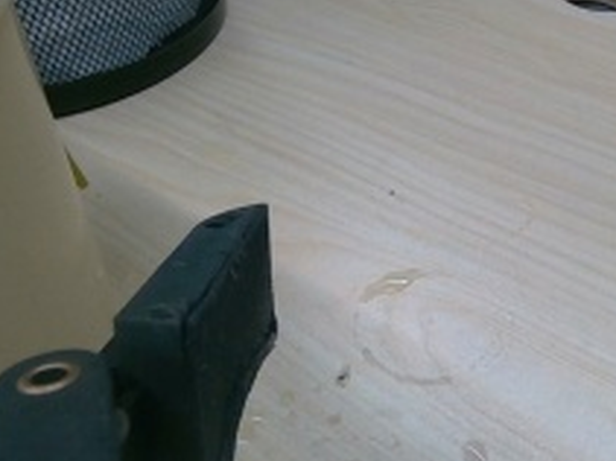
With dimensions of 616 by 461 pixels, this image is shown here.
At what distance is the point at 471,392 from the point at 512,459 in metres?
0.023

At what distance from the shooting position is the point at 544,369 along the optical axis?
19.4 centimetres

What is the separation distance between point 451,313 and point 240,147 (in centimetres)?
12.0

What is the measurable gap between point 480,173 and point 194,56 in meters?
0.159

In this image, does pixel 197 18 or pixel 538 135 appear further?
pixel 197 18

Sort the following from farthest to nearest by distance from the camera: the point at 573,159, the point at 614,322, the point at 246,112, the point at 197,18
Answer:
1. the point at 197,18
2. the point at 246,112
3. the point at 573,159
4. the point at 614,322

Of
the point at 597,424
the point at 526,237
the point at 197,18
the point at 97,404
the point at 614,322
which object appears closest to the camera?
the point at 97,404

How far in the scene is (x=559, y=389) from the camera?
0.620 ft

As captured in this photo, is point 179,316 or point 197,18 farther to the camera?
point 197,18

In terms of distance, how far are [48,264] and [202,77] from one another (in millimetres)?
196

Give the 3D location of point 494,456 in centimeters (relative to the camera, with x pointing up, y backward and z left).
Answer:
(-6.5, -17.8, -5.3)

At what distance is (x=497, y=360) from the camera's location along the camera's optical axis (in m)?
0.198

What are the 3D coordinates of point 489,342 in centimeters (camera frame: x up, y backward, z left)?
(-3.7, -20.3, -5.9)

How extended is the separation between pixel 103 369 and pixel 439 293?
0.530 feet

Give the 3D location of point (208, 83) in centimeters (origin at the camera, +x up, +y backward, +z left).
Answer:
(7.1, -31.3, 4.7)

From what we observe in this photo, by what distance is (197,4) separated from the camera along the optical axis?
1.074 ft

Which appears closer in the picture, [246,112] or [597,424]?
[597,424]

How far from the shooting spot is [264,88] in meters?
0.307

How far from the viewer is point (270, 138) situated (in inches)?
11.08

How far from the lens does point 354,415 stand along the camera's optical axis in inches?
7.51

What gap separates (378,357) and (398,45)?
0.187 m

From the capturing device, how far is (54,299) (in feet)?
0.468

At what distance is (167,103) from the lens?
304 mm
